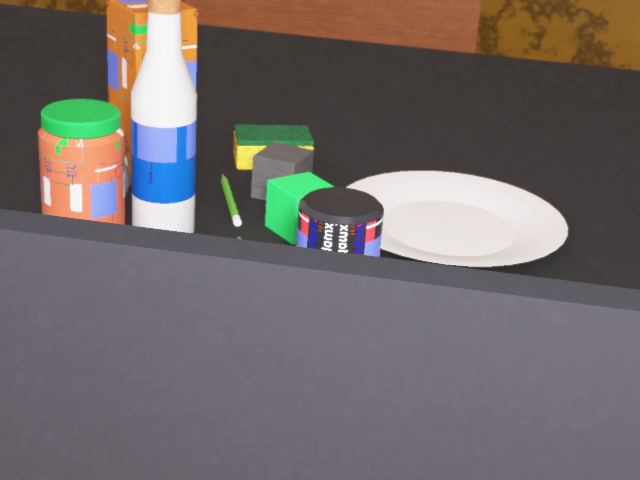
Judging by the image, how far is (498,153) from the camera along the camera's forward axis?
131.2 cm

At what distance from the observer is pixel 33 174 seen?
1.157m

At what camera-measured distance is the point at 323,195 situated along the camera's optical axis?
2.760 ft

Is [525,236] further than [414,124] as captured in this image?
No

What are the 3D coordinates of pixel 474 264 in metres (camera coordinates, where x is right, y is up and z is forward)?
(0.141, -0.022, 0.988)

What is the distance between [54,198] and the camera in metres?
0.946

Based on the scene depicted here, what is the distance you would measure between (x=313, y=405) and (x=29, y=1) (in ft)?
11.955

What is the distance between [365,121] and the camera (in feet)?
4.555

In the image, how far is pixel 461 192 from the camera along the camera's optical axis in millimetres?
1165

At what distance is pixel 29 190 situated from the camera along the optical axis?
1.117m

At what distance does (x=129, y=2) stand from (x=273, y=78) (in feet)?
1.489

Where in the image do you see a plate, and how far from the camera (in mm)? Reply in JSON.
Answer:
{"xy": [463, 219], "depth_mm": 1114}

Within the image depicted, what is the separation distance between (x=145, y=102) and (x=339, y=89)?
57.2 centimetres

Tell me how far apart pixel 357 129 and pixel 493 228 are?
317 mm

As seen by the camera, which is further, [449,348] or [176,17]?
[176,17]

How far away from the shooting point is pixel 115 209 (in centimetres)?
96.5

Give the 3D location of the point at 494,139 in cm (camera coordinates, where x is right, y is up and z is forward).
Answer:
(21.9, 12.6, 135.8)

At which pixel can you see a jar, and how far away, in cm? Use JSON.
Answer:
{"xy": [82, 161], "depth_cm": 92.7}

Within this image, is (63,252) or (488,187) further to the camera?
(488,187)
